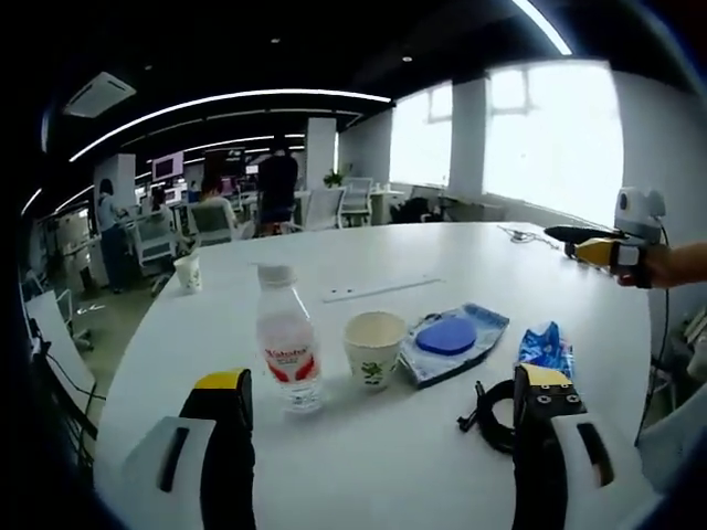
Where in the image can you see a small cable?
[519,234]

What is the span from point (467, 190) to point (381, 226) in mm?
2301

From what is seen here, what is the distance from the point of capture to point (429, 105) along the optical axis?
123.66 inches

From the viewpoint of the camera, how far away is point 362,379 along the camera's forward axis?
255mm

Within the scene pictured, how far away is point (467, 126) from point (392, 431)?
3.405 m

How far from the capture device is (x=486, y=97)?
6.908 ft

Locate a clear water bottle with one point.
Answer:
[287,348]

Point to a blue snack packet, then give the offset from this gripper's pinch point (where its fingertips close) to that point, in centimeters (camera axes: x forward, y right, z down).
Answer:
[547, 348], offset (16.4, 28.1, 7.3)

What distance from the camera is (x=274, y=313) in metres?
0.176

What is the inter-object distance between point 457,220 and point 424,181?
4.251 feet

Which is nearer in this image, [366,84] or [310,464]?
[310,464]

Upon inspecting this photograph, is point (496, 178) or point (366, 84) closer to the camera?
point (496, 178)

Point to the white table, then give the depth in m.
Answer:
(443, 264), 0.672 m

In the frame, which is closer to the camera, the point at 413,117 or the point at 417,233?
the point at 417,233

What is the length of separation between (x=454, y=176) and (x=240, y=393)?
11.389ft

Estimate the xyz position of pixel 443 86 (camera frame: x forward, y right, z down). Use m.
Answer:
(2.738, 1.082, -2.946)

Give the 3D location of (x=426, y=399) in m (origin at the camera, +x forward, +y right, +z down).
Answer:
(0.250, 0.063, 0.155)

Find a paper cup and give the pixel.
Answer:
(373,346)

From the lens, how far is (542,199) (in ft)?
6.225

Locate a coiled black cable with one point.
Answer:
[488,415]

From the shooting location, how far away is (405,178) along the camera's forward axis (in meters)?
4.057

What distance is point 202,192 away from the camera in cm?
166.0

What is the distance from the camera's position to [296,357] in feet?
0.614
